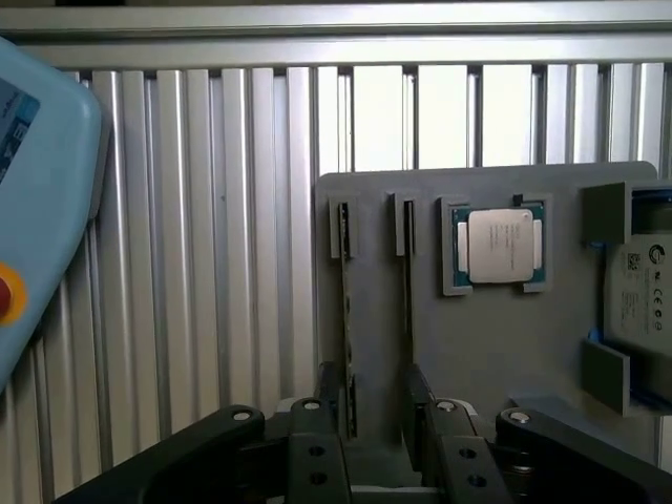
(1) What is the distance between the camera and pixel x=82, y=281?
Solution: about 26.3 centimeters
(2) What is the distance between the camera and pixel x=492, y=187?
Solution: about 24.9 centimeters
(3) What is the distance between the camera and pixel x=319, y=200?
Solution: about 25.3 centimeters
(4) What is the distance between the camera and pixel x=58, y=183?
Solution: about 22.2 centimeters
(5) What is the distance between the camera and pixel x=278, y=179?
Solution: about 25.9 centimeters
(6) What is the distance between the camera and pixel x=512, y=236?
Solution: about 23.6 centimeters
